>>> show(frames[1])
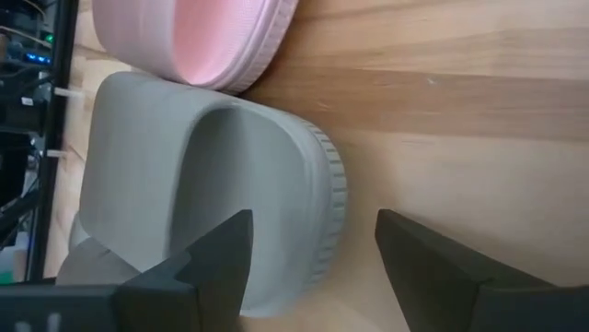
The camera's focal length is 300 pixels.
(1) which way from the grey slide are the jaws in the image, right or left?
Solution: right
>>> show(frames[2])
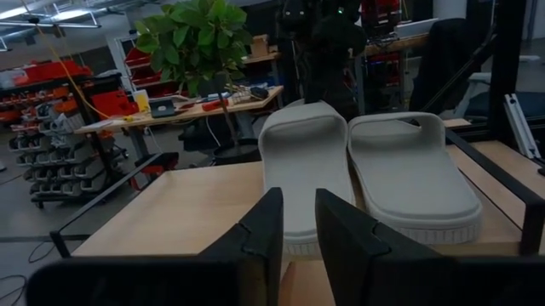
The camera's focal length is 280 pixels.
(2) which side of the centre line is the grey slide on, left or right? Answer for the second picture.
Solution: right
